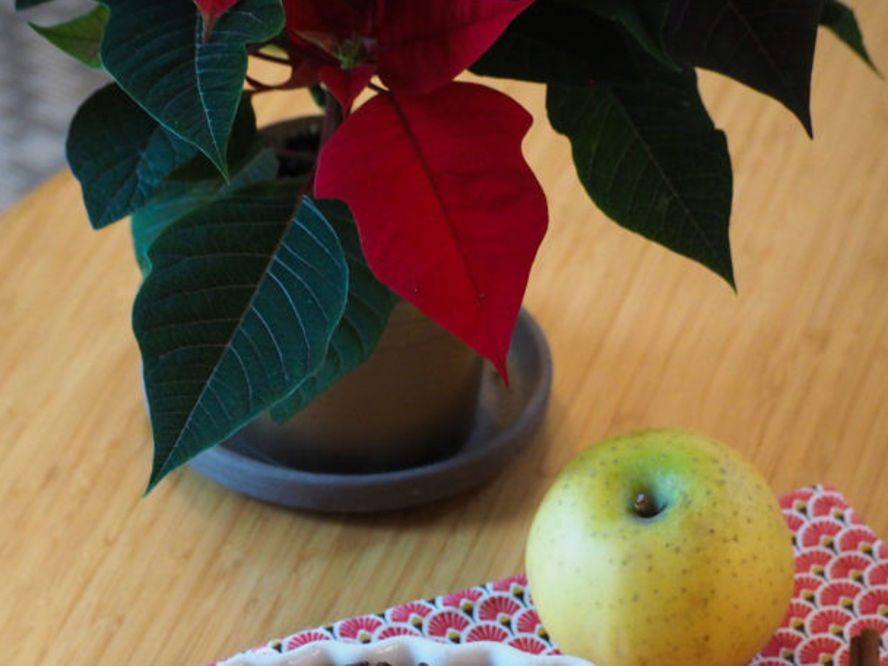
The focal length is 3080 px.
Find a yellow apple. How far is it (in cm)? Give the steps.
Position in the image: (659, 555)
Edges: (536, 514), (789, 602)
Size in pixels = sqrt((789 - 536)^2 + (602 - 514)^2) = 268 px
Real size ≈ 8.8 cm
Depth = focal length * real size / size in pixels = 3080 * 8.8 / 268 = 101.1 cm
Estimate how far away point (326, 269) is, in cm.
95.2
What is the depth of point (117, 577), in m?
1.085
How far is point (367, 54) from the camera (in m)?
0.955
